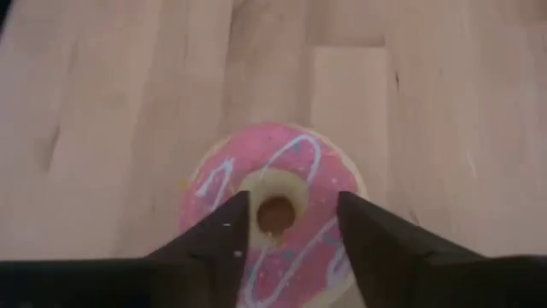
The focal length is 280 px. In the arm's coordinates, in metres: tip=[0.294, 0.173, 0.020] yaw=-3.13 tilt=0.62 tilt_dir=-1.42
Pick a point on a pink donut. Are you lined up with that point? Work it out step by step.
Pink donut: at (273, 209)
Spot straight below the gripper: (298, 204)
Gap right in the picture ≈ -0.011 m
Gap up in the picture ≈ -0.001 m
Picture right, in the arm's axes = (cos(yaw), sin(yaw)) = (cos(-3.13), sin(-3.13)) = (-1.000, -0.012)
Picture up, in the arm's axes = (-sin(yaw), cos(yaw)) = (0.012, -1.000)
Move = gap right * picture right + gap up * picture up = -0.011 * (-1.000, -0.012) + (-0.001) * (0.012, -1.000) = (0.011, 0.001) m
Goal = tip + move = (0.294, 0.173) + (0.011, 0.001) = (0.305, 0.174) m
Distance to move = sqrt(0.011^2 + 0.001^2) = 0.011 m
Lined up (within 0.02 m)? 0.011 < 0.02, so yes
